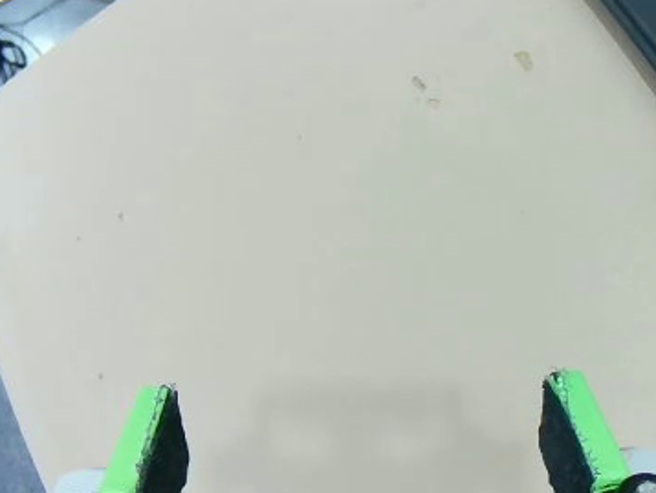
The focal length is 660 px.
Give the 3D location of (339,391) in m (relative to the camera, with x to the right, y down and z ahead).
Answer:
(0.005, 0.072, 0.327)

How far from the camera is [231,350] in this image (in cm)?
34.6

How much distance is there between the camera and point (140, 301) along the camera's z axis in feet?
1.20

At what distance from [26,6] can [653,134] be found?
1731 millimetres

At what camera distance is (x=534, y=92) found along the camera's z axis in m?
0.32

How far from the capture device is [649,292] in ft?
0.96

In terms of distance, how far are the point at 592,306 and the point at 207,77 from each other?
0.812 ft

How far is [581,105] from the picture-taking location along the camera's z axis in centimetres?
31.5

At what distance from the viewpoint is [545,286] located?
30.7 cm

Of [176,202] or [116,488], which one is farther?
[176,202]

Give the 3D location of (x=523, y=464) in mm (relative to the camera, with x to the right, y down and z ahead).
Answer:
(91, 105, 296)

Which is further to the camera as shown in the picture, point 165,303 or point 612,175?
point 165,303

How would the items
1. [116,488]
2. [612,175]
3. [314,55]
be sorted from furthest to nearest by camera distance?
[314,55] → [612,175] → [116,488]

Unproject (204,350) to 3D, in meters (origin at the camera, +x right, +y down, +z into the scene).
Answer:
(-0.067, 0.056, 0.350)

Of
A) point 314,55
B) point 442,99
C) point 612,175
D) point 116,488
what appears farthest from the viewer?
point 314,55

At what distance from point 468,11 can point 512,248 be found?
13.2 cm

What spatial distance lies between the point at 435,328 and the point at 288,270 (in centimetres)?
8.2

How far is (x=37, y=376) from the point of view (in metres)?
0.38

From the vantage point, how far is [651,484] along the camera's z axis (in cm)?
9.2

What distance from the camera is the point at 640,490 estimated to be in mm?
91

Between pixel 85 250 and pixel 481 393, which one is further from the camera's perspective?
pixel 85 250

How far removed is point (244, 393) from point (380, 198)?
12.3cm

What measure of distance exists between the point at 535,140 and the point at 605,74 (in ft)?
0.17
